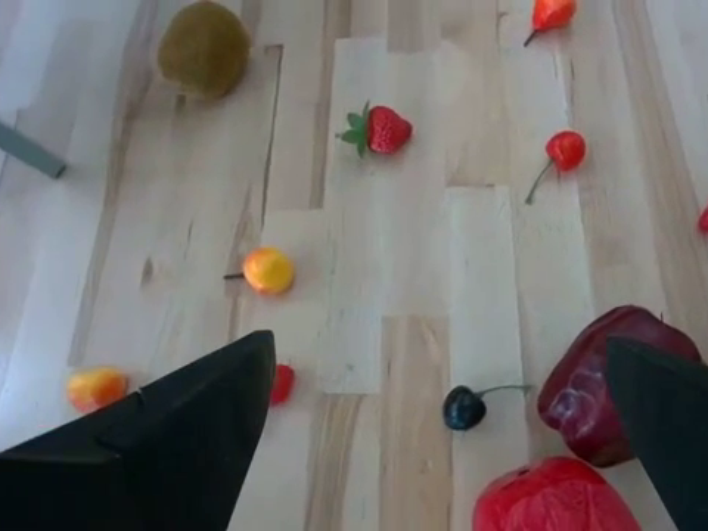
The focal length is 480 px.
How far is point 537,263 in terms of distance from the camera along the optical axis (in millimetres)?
300

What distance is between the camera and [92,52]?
1.448ft

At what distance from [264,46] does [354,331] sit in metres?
0.255

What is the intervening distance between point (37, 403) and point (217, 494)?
0.320 m

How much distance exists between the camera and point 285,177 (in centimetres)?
35.8

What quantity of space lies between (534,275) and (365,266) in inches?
4.38

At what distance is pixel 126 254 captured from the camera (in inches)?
14.29

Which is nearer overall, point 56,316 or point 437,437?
point 437,437

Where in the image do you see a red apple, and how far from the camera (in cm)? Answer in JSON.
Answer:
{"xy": [556, 499], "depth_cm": 20.3}

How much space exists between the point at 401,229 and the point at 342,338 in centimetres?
8.4

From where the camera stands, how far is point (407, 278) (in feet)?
1.031

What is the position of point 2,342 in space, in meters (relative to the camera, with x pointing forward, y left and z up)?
(0.358, 0.247, -0.055)

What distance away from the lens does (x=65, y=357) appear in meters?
0.344

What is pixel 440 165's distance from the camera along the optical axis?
0.337m

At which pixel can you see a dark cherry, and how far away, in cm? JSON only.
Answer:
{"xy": [463, 409], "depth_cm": 26.2}

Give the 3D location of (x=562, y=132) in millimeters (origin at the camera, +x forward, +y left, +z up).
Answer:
(309, -140, 90)

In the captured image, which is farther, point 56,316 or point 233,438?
point 56,316

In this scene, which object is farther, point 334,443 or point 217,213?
point 217,213

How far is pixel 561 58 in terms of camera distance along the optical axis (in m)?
0.347
